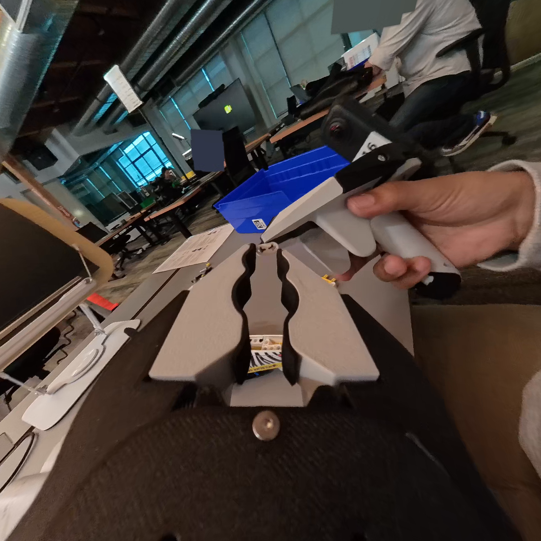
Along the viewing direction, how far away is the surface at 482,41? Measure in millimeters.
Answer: Roughly 1283 mm.
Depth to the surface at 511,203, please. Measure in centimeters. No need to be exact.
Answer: Around 15 cm.
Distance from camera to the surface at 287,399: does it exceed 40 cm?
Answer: Nope.
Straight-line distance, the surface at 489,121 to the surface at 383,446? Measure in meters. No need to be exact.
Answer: Roughly 2.19 m.
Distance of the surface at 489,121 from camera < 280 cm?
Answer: Yep.
